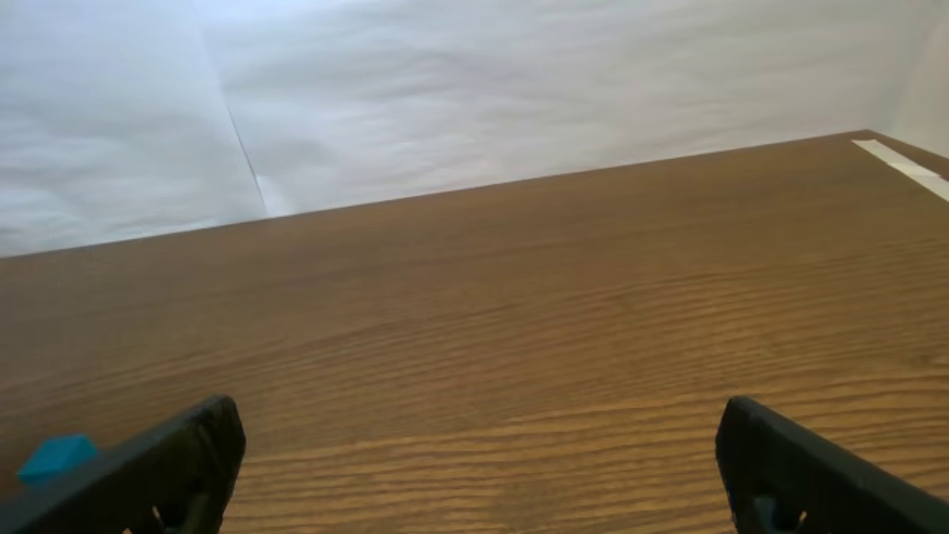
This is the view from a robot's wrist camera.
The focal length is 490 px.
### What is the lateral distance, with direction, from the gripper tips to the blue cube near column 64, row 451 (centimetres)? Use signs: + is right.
-26.1

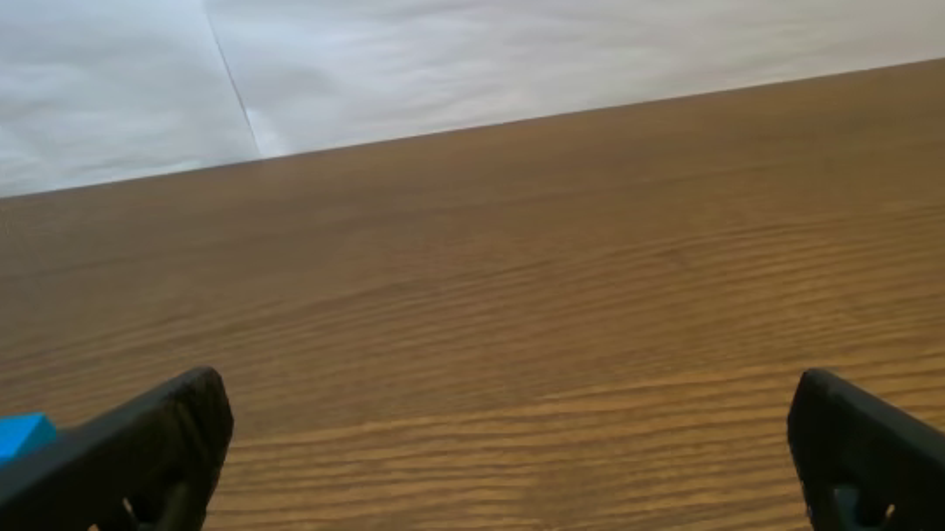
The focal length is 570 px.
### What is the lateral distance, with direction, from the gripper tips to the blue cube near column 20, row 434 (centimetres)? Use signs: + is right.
-26.1

